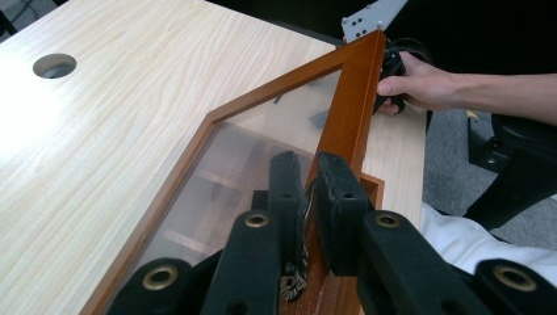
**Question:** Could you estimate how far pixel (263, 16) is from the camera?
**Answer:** 57.8 centimetres

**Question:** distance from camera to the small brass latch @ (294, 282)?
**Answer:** 8.6 centimetres

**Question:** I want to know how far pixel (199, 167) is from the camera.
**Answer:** 28.2 centimetres

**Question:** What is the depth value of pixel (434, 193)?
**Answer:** 117.1 centimetres

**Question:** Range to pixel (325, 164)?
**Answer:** 10.1 centimetres

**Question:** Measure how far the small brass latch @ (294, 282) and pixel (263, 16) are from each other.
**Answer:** 59.1 centimetres

